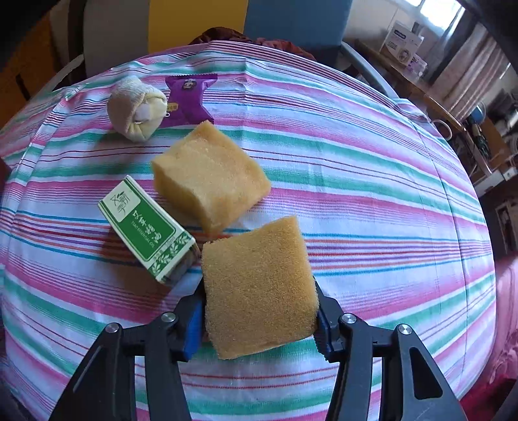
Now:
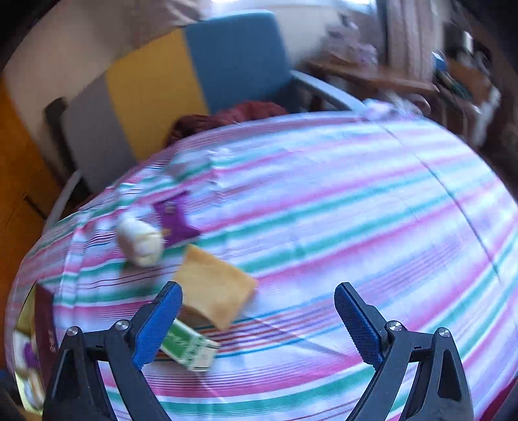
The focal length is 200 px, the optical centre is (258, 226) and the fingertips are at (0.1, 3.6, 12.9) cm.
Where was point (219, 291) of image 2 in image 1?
[226, 180]
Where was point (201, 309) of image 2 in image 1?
[198, 194]
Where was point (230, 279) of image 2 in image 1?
[244, 172]
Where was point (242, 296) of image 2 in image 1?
[253, 196]
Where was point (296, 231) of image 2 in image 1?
[319, 160]
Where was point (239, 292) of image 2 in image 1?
[250, 190]
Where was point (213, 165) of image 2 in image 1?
[245, 70]
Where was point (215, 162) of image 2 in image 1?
[247, 68]
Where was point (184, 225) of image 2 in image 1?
[198, 106]
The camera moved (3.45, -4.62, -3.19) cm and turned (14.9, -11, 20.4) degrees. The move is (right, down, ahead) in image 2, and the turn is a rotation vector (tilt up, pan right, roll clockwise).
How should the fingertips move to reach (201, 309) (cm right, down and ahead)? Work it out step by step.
In image 1: (198, 194)
Lens distortion: too large to triangulate
Depth by eye ≈ 14.7 cm
Right of the camera ≈ -4.6 cm
Down from the camera ≈ 6.7 cm
From the fingertips = (right, down, depth) - fingertips = (-4.6, 6.7, 14.7) - (0.1, 3.6, 12.9) = (-4.7, 3.1, 1.8) cm
Between the fingers? no
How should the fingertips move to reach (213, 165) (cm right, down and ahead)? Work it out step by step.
In image 1: (245, 70)
Lens distortion: too large to triangulate
Depth by eye ≈ 29.5 cm
Right of the camera ≈ -6.9 cm
Down from the camera ≈ -9.5 cm
From the fingertips = (right, down, depth) - fingertips = (-6.9, -9.5, 29.5) - (0.1, 3.6, 12.9) = (-7.0, -13.1, 16.6) cm
Between the fingers? no
